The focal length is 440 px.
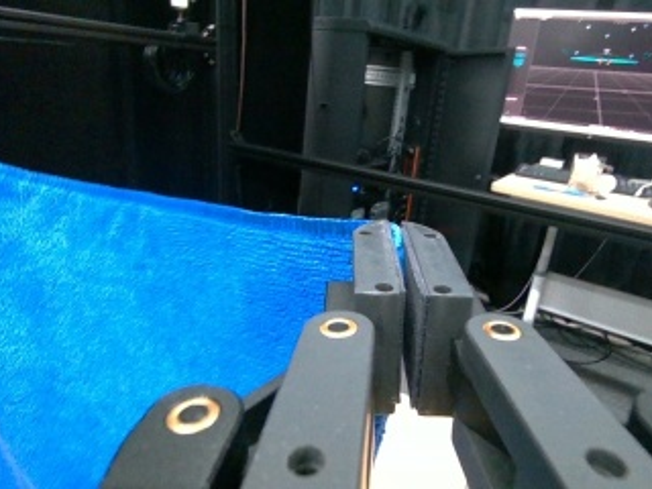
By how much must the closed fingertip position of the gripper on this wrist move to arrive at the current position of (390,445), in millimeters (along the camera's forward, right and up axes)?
(353, 52, -207)

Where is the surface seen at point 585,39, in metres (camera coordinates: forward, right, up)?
(1.259, 0.776, 0.612)

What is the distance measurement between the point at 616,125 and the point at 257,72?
3.699 ft

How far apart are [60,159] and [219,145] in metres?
0.442

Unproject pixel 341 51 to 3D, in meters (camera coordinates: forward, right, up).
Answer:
(1.452, 0.053, 0.633)

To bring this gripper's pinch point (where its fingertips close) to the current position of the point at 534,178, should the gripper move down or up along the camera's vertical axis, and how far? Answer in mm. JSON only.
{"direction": "up", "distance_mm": 200}

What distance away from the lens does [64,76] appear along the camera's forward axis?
45.10 inches

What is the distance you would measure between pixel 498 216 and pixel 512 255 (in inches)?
7.24

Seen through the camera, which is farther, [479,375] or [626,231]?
[626,231]

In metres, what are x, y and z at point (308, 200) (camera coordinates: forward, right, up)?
(1.648, -0.060, 0.162)

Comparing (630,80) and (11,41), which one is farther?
(630,80)

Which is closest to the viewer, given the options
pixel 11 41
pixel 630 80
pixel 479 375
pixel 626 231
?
pixel 479 375

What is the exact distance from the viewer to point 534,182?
1.199 meters

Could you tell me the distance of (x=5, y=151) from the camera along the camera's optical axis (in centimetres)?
109.8

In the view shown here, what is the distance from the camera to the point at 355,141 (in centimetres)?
153.5

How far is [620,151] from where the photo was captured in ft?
5.035

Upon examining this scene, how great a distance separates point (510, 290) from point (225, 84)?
145.9cm

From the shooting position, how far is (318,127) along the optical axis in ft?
5.210

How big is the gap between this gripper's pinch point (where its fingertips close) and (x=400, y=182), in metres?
1.053

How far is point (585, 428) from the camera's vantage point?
0.050 m

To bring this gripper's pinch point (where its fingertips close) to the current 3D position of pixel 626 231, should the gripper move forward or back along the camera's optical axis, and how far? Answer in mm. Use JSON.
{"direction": "forward", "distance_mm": 756}

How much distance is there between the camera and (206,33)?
53.35 inches

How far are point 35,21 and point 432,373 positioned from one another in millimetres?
1234

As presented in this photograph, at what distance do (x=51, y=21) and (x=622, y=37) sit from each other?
1477 millimetres

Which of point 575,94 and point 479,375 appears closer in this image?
point 479,375

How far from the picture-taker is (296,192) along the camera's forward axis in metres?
1.548

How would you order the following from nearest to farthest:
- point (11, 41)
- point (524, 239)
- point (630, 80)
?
point (11, 41)
point (630, 80)
point (524, 239)
